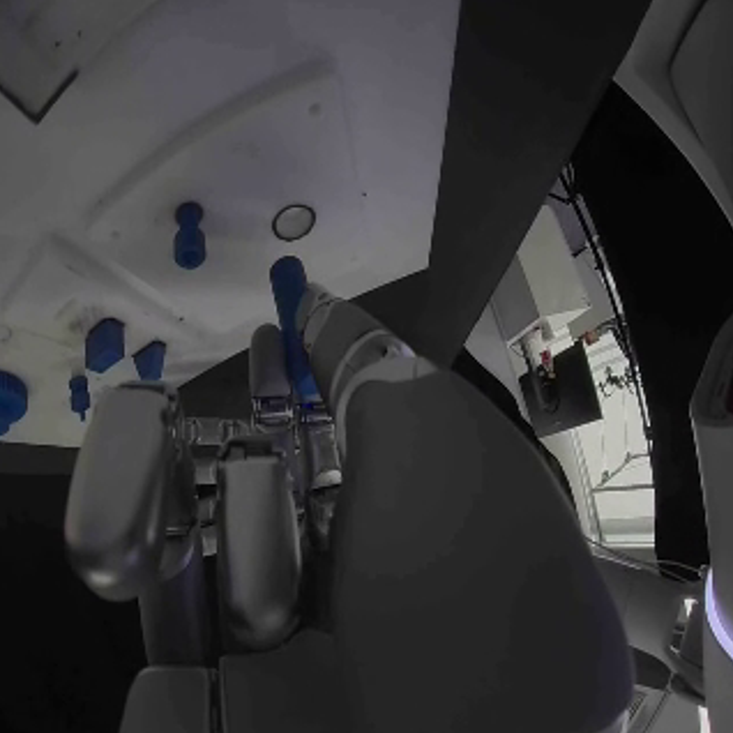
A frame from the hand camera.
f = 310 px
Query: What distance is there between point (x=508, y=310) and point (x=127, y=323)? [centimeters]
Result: 165.7 cm
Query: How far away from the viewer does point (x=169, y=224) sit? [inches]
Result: 4.7 in
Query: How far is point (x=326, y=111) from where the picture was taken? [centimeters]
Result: 10.7 cm
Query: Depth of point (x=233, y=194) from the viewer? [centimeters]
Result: 12.2 cm
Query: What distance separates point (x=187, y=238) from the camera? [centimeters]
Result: 11.0 cm
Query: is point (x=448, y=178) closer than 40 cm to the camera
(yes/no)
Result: yes
